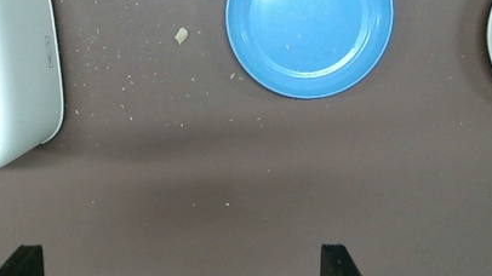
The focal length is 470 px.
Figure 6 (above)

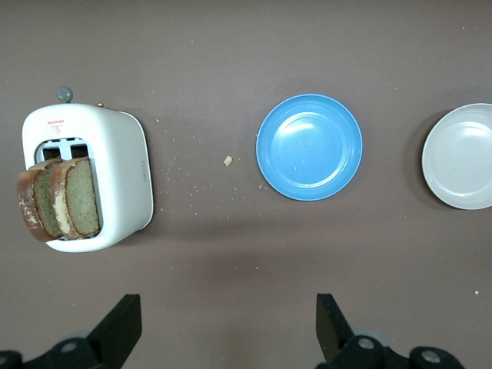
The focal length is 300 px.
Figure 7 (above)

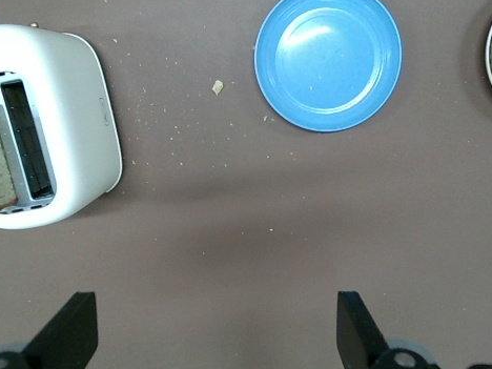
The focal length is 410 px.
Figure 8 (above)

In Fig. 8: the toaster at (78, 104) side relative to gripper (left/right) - Left
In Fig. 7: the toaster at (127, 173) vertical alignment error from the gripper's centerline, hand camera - Up by 2.3 in
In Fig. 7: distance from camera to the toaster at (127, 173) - 18.9 in
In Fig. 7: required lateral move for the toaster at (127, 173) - Left
